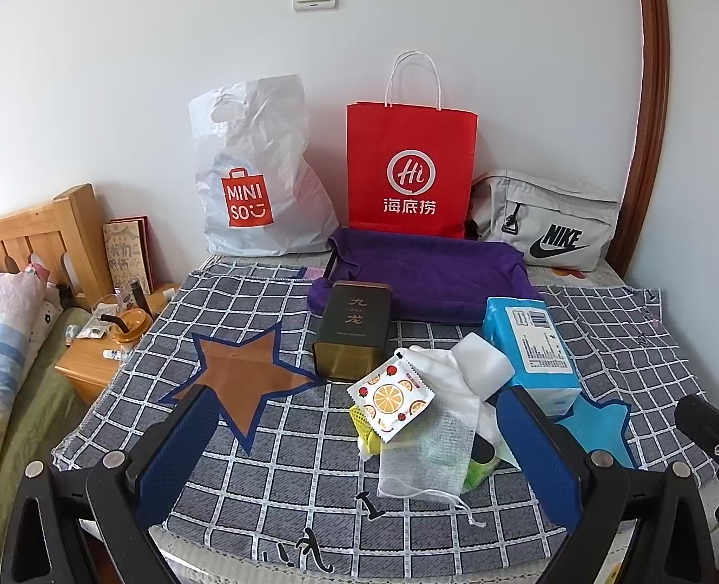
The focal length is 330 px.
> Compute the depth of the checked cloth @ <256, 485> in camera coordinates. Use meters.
0.265 m
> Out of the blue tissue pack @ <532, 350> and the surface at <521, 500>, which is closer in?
the surface at <521, 500>
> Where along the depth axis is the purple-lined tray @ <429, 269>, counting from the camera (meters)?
0.574 m
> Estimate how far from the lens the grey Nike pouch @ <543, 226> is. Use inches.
22.4 in
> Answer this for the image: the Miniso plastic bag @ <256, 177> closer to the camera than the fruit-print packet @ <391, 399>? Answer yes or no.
no
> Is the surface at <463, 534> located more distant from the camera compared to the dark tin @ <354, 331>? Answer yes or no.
no
